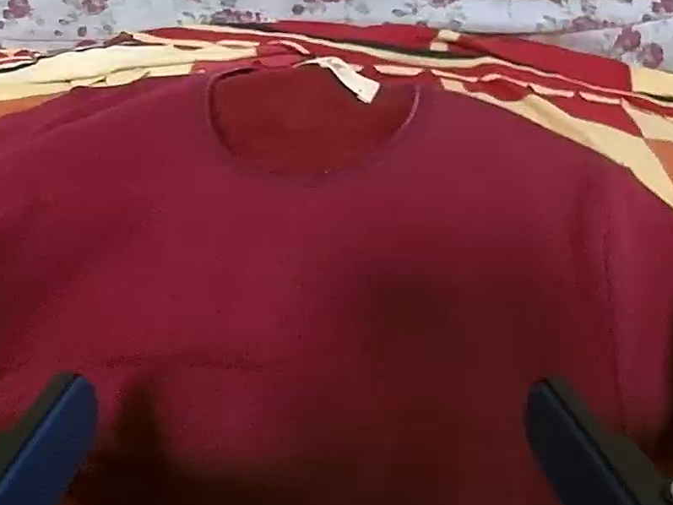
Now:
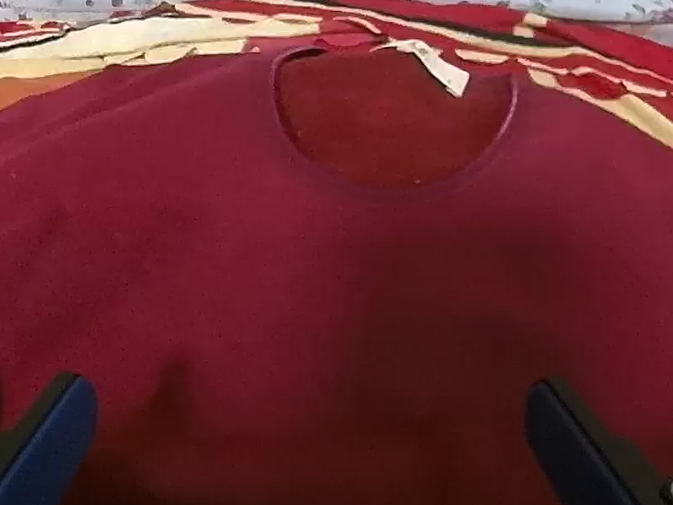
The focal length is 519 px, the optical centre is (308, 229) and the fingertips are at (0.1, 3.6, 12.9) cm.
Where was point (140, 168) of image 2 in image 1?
[98, 166]
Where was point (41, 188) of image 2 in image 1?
[17, 190]
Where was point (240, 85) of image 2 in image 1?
[183, 99]
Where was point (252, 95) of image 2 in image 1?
[193, 107]
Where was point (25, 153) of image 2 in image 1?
[2, 161]
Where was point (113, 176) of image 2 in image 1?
[76, 172]
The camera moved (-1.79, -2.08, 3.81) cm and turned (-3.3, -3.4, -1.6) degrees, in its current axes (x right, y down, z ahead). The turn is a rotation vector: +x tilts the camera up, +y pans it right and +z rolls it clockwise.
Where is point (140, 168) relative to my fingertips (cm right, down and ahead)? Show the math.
Match in image 1: (98, 166)
Lens distortion: too large to triangulate
Depth by eye: about 17.9 cm
Right of the camera: about -6.0 cm
Down from the camera: about -2.2 cm
From the fingertips = (right, down, depth) - fingertips = (-6.0, -2.2, 17.9) - (0.1, 3.6, 12.9) = (-6.1, -5.8, 5.0) cm
Would closing now pinch that exact spot? no
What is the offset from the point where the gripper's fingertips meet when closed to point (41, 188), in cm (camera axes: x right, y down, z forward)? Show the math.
Match in image 1: (17, 190)
Lens distortion: too large to triangulate
Depth by eye: about 16.8 cm
Right of the camera: about -9.5 cm
Down from the camera: about -1.5 cm
From the fingertips = (right, down, depth) - fingertips = (-9.5, -1.5, 16.8) - (0.1, 3.6, 12.9) = (-9.6, -5.1, 3.9) cm
Would closing now pinch that exact spot? no
